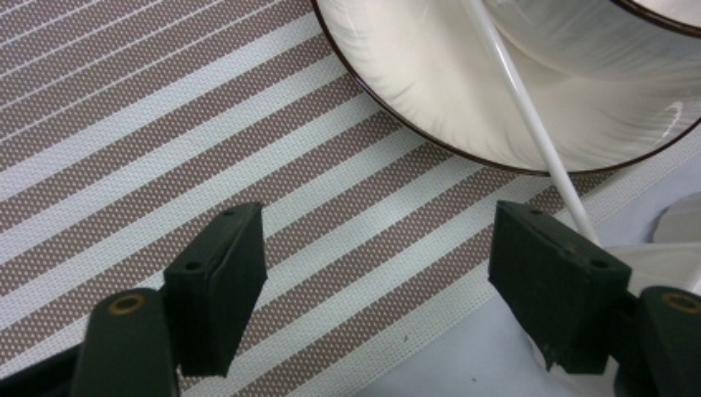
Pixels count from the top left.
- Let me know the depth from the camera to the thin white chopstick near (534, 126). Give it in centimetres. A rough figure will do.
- I'd estimate 12 centimetres.
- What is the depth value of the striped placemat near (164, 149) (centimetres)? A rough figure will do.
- Estimated at 15 centimetres.
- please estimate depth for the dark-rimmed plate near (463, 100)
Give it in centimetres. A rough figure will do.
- 16 centimetres.
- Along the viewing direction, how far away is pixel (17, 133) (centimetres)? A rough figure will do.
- Estimated at 15 centimetres.
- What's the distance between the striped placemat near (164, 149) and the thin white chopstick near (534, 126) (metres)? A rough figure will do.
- Approximately 0.14 metres.
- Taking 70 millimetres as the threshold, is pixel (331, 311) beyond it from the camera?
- Yes.
